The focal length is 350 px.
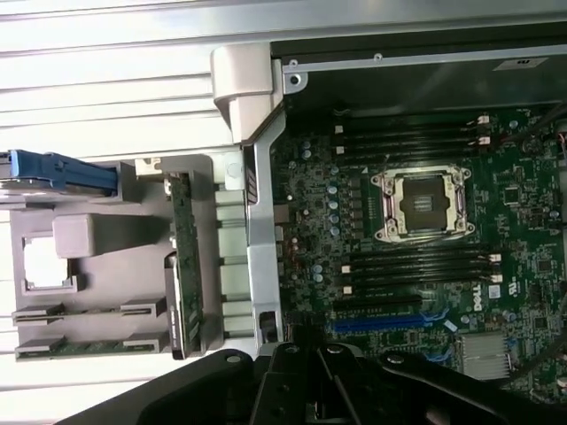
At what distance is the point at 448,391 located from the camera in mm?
85

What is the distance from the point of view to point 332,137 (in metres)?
0.344

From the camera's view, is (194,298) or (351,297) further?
(351,297)

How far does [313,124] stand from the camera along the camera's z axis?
352 millimetres

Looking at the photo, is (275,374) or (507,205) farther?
(507,205)

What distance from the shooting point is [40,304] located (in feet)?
1.198

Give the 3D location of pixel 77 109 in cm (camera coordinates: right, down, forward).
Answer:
(-22.1, -11.6, 37.2)

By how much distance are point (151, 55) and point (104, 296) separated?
0.261 metres

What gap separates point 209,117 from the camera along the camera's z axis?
37.1 cm

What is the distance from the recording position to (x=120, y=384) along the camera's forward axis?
370 millimetres

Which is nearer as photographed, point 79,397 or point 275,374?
point 275,374

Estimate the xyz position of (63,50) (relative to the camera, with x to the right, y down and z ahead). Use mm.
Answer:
(-237, -181, 373)

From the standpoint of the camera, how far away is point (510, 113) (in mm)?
353

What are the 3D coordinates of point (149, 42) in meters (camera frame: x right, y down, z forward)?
(-0.143, -0.187, 0.371)

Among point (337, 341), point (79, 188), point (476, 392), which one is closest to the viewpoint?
point (476, 392)

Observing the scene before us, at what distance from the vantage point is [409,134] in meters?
0.350

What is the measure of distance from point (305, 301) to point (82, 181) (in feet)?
0.749

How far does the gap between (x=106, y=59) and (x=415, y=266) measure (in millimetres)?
391

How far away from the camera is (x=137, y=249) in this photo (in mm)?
364

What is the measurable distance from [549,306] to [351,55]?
0.333 m

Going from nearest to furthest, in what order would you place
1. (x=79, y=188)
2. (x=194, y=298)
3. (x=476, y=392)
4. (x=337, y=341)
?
(x=476, y=392) → (x=79, y=188) → (x=194, y=298) → (x=337, y=341)

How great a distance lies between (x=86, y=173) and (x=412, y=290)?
0.319 m

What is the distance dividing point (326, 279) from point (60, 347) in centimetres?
28.5
